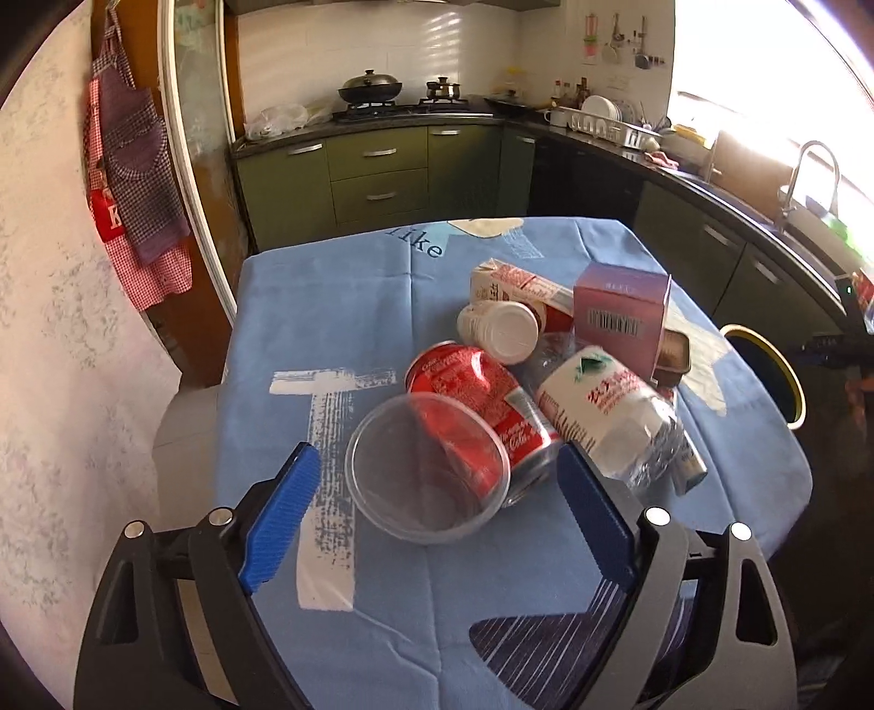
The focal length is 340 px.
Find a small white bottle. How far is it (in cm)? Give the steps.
Pixel: (500, 328)
Opposite edges: (485, 351), (513, 301)
Size in the image = √((513 − 485)² + (351 − 301)²) = 57 px
Real size ≈ 4.2 cm
Depth = focal length × real size / size in the image = 340 × 4.2 / 57 = 25.1 cm
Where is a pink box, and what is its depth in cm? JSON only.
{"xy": [623, 312], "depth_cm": 23.1}
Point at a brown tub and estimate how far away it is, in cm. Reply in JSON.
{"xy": [672, 355], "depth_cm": 26.6}
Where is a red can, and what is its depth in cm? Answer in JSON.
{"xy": [476, 388], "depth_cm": 22.0}
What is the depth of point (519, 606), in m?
0.17
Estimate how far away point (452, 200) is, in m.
1.60
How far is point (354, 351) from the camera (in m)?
0.32
